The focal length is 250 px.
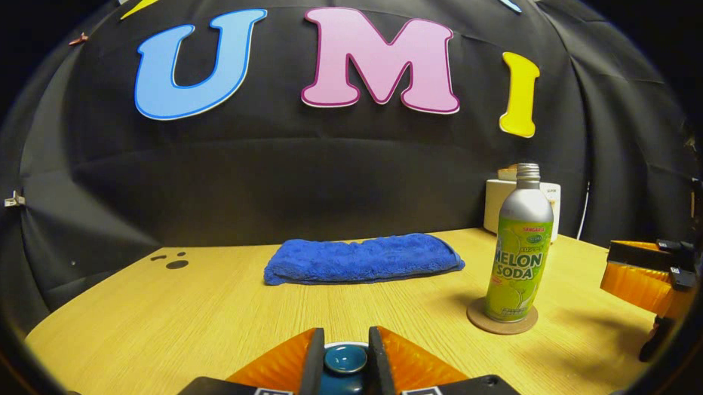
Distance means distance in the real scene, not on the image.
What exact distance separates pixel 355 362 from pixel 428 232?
0.488 metres

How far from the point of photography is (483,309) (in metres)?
0.223

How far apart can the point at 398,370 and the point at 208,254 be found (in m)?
0.522

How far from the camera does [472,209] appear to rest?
55.4 centimetres

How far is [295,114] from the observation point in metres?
0.442

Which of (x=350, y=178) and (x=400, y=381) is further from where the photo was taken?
(x=350, y=178)

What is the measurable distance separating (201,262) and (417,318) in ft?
1.413

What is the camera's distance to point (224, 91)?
401 mm

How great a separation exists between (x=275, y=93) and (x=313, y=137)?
5.24 inches

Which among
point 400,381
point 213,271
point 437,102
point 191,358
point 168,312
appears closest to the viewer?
point 400,381

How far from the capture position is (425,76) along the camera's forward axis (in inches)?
17.53

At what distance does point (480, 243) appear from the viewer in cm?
46.9

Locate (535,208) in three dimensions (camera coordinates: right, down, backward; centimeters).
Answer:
(16.7, 0.5, -17.2)

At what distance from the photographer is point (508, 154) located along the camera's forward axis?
514 mm

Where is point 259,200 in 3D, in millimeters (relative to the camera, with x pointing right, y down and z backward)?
(-193, 3, -480)

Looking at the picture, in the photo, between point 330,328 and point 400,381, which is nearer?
point 400,381

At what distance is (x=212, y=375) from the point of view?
0.422 ft

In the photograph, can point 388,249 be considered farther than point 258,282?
Yes

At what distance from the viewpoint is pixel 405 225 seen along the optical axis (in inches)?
21.07

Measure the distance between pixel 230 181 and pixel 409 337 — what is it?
45.3 cm

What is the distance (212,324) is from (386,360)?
233mm

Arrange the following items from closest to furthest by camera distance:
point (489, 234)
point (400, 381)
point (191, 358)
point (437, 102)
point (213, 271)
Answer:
point (400, 381) < point (191, 358) < point (213, 271) < point (437, 102) < point (489, 234)

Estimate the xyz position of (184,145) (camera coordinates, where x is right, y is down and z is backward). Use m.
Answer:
(-0.354, -0.138, -0.418)
